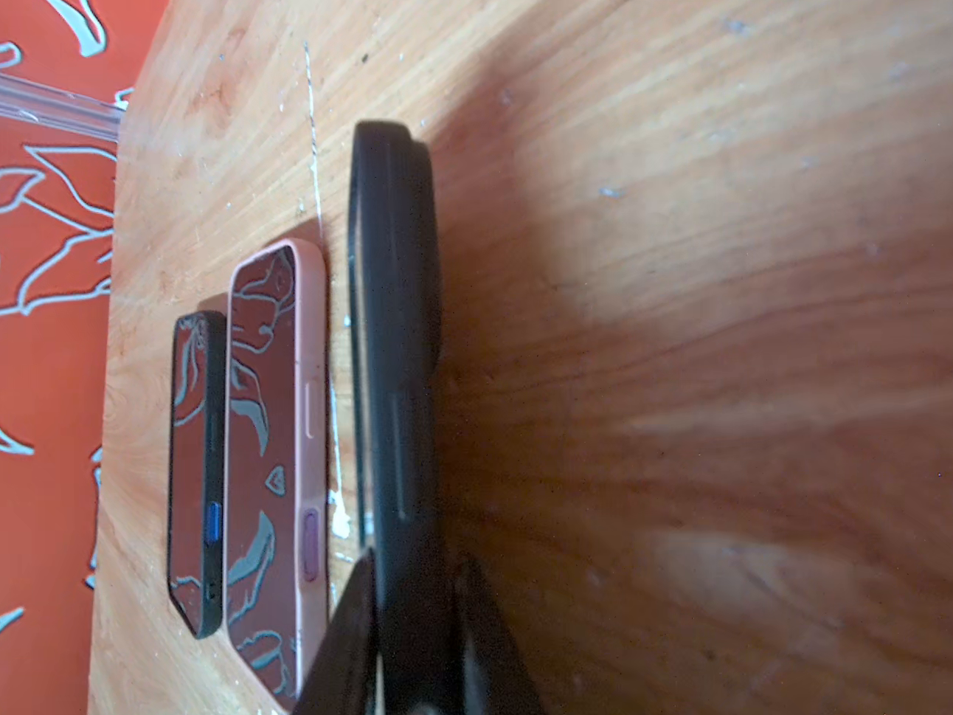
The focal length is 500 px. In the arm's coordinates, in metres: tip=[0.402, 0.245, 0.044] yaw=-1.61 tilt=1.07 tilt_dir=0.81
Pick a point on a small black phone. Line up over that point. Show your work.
Small black phone: at (420, 636)
Where the gripper would land: (501, 553)
Offset right in the image ~ 0.020 m, after correcting for the viewing angle (in raw pixels, the point is left of the landing spot)
Offset up in the image ~ 0.002 m
Image right, in the arm's axes = (cos(yaw), sin(yaw)) = (cos(-1.61), sin(-1.61)) = (-0.039, -0.999)
Image up, in the arm's axes = (-sin(yaw), cos(yaw)) = (0.999, -0.039)
Move = offset right * image right + offset up * image up = 0.020 * (-0.039, -0.999) + 0.002 * (0.999, -0.039) = (0.001, -0.020) m
New position = tip + move = (0.402, 0.245) + (0.001, -0.020) = (0.403, 0.225) m
Distance to move = sqrt(0.001**2 + (-0.020)**2) = 0.02002 m
Lined up before the move (within 0.02 m)? 0.02002 >= 0.02, so no
